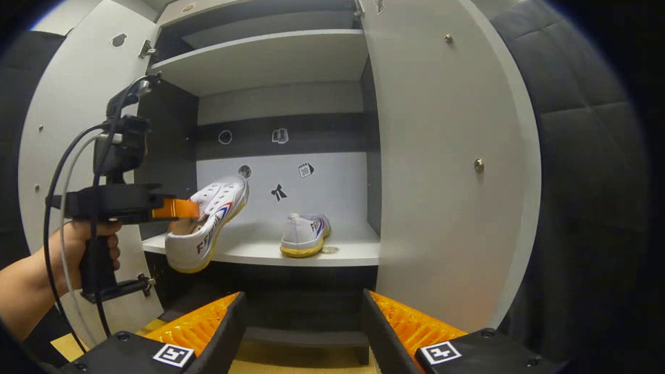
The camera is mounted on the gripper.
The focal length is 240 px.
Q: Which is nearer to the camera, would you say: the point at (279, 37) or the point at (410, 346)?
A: the point at (410, 346)
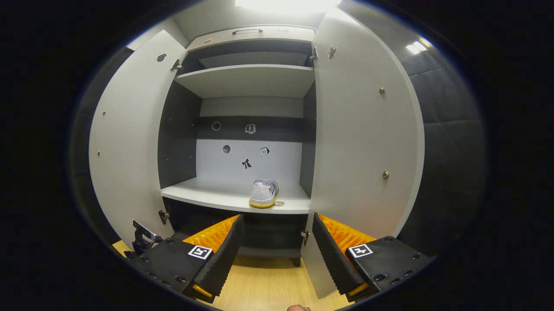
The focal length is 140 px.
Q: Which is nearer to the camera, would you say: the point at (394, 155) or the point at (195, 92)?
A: the point at (394, 155)
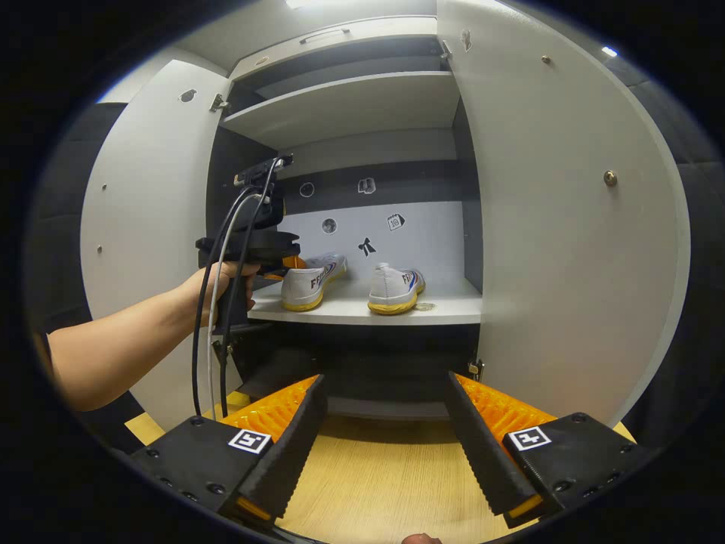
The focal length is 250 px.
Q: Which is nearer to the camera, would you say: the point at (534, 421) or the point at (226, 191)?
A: the point at (534, 421)
